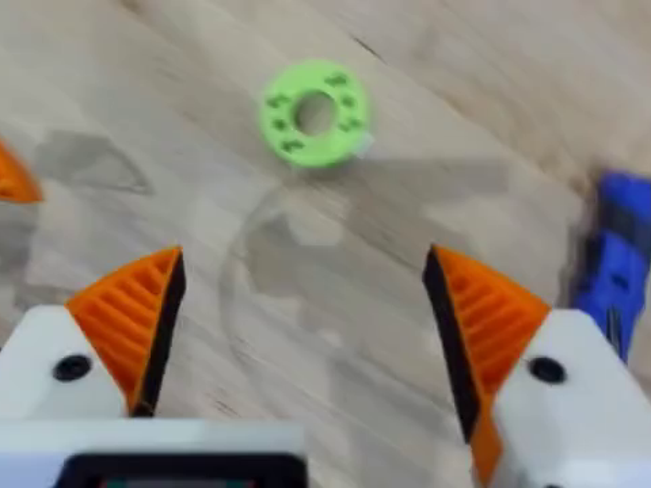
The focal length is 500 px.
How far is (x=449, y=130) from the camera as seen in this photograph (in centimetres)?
43.1

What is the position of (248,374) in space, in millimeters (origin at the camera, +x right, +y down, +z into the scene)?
(-71, 121, 455)

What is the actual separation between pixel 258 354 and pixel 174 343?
78mm

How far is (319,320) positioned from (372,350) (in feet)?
0.181

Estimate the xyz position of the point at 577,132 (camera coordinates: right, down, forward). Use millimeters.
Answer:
(214, -96, 434)

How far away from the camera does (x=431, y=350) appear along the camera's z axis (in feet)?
1.493

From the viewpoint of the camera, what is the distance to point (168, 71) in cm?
41.8

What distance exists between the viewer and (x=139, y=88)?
419mm

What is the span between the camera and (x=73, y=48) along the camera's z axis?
1.357 ft

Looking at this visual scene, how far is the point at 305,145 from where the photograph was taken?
409 mm

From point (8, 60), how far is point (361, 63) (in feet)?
1.001

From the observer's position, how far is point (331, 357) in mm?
454

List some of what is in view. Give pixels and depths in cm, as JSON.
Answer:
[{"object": "screwdriver", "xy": [617, 265], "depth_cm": 41.1}]

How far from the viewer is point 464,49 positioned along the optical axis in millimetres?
423

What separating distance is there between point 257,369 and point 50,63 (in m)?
0.326
